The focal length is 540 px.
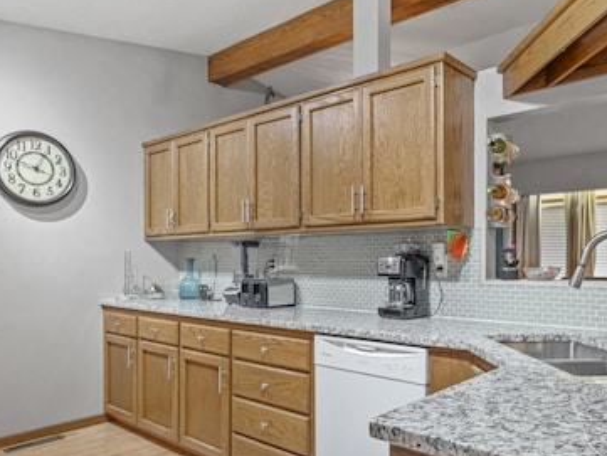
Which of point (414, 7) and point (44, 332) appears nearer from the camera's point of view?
point (414, 7)

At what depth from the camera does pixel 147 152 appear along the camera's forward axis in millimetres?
4304

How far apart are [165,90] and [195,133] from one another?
0.66 meters

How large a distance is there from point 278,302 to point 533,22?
7.78ft

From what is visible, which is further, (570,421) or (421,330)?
(421,330)

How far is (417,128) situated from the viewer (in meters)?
2.54

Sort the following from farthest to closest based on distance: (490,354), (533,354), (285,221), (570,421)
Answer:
(285,221) > (533,354) > (490,354) > (570,421)

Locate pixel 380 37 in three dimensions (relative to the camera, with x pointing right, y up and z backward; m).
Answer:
(0.41, 0.98, -2.82)

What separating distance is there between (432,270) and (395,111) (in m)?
0.84

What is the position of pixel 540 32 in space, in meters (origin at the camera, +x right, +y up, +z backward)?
(0.94, 0.76, -2.06)

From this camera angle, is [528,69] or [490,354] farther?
[528,69]

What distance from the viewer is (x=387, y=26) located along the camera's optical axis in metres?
2.84

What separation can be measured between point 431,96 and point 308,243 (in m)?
1.39

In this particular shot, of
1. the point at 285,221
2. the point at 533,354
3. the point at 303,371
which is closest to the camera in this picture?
the point at 533,354

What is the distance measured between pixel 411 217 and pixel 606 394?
1.51 metres

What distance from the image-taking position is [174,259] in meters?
4.44

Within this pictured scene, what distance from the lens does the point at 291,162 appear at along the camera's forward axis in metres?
3.19

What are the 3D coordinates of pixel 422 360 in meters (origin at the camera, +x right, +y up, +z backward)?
(0.48, -0.53, -2.08)

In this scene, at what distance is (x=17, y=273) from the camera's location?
371 centimetres

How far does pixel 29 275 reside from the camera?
3744mm

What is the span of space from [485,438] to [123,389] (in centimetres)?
340

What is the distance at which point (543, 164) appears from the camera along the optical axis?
12.6 feet

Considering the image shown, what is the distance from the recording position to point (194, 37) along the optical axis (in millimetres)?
4017
